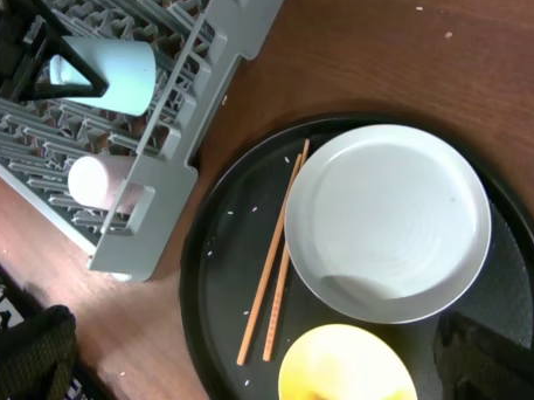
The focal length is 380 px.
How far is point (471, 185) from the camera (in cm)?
32.9
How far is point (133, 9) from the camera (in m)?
0.549
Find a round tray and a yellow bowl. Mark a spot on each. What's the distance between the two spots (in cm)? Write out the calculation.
Round tray: at (511, 301), depth: about 31.6 cm
Yellow bowl: at (340, 364), depth: about 36.7 cm
Difference in the image plane: about 15.2 cm
Depth difference = 36.7 - 31.6 = 5.1 cm
Total distance = sqrt(difference in the image plane^2 + depth difference^2) = sqrt(15.2^2 + 5.1^2) = 16.0 cm
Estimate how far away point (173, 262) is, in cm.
48.4
